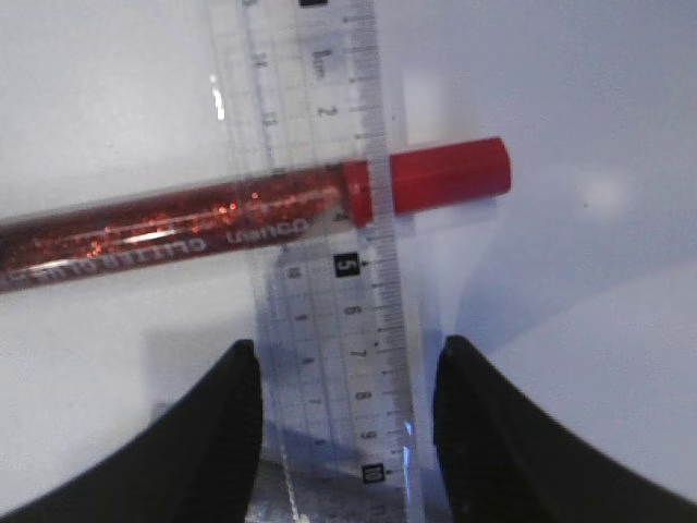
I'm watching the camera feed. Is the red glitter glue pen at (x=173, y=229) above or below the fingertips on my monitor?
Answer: Above.
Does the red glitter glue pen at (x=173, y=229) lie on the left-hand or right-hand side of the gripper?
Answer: Left.
